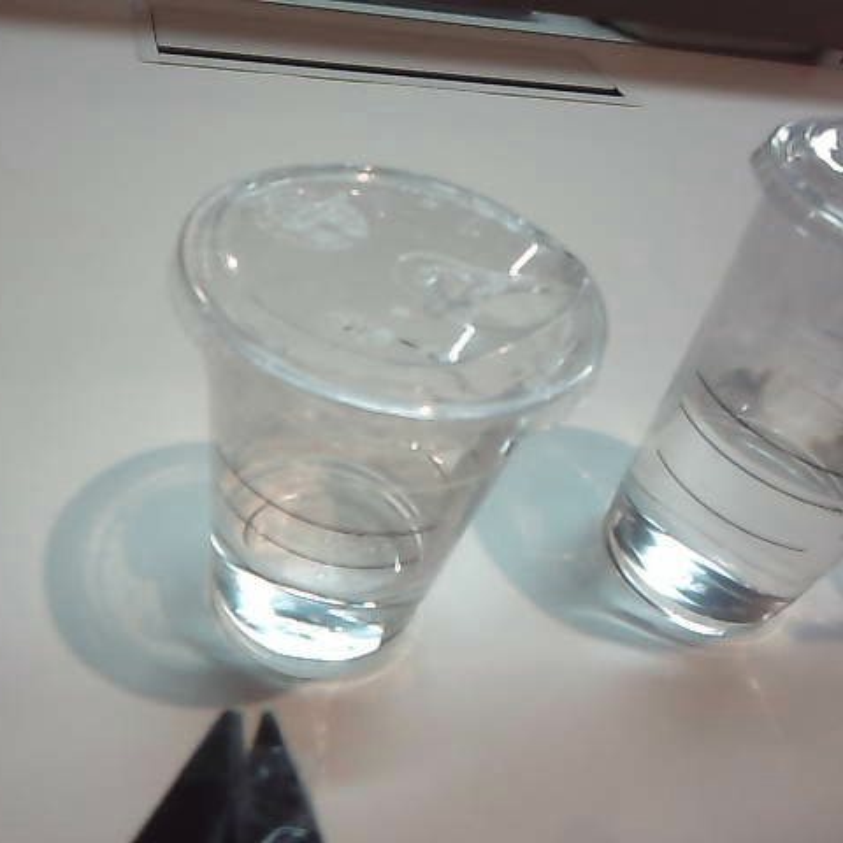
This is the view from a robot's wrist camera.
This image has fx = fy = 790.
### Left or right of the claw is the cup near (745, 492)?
right

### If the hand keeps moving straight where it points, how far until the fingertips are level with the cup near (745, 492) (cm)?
12.9 centimetres

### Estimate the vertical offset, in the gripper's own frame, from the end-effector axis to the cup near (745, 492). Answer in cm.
down 5.0 centimetres

